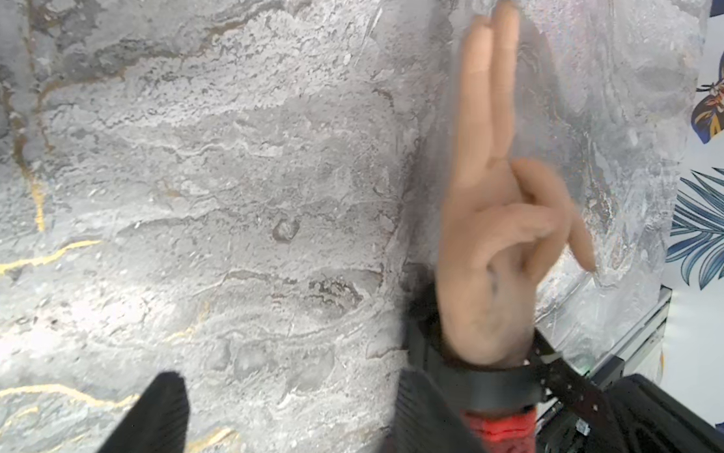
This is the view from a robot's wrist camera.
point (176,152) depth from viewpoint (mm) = 148
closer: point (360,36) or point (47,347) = point (47,347)
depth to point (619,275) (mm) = 550
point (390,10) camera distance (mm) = 203
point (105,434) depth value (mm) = 161
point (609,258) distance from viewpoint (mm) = 513
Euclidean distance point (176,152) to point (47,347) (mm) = 73
